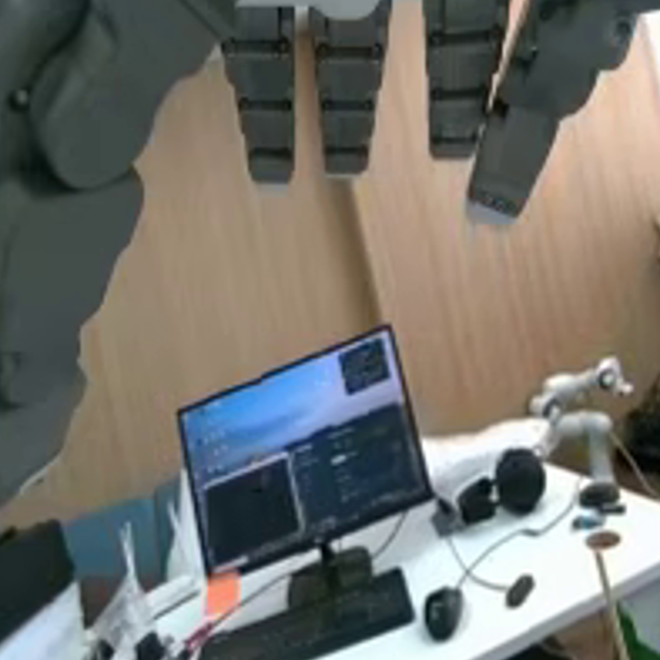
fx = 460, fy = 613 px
monitor in view: Yep.
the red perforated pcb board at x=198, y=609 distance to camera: Not in view.
